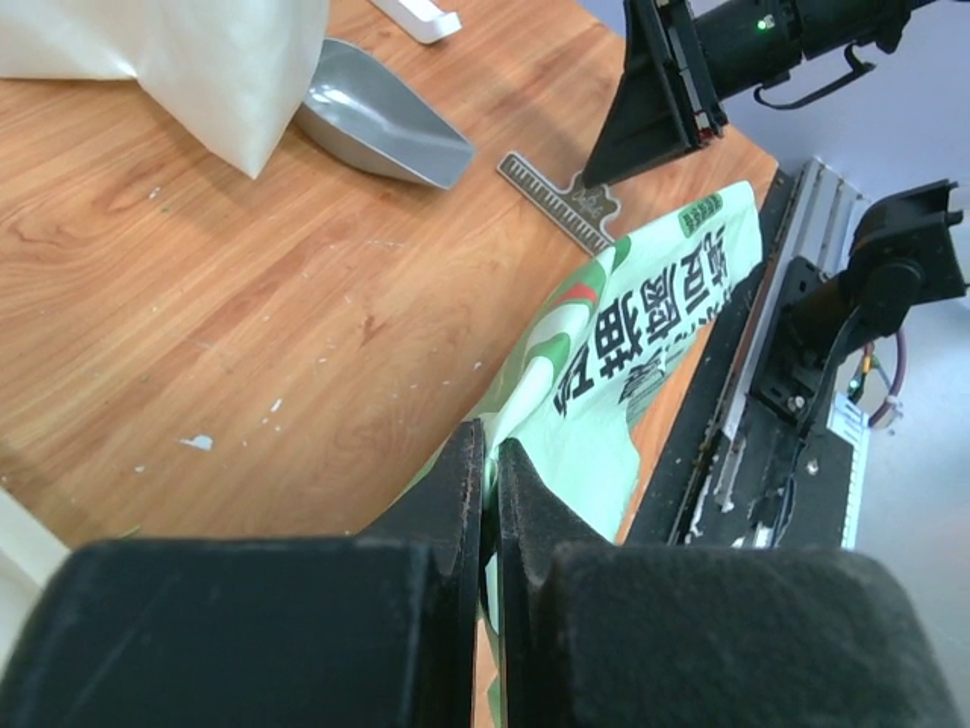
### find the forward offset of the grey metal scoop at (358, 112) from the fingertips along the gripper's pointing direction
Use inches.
13.3 in

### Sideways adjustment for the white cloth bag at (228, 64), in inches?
5.1 in to the left

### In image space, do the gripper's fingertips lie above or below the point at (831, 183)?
below

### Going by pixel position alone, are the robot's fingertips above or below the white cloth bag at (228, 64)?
below

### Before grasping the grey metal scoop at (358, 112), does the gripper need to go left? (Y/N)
Y

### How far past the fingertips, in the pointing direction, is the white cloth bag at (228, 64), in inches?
8.0 in

